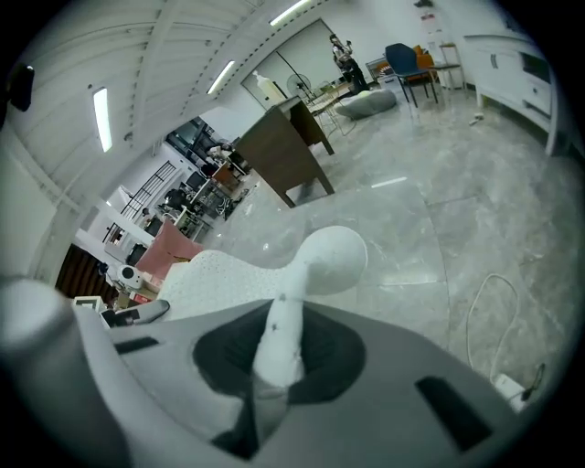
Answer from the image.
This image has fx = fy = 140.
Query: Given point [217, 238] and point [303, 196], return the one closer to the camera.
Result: point [303, 196]
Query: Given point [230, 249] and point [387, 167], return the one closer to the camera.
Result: point [387, 167]
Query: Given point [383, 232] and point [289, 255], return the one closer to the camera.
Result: point [383, 232]
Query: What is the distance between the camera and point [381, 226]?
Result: approx. 67 cm
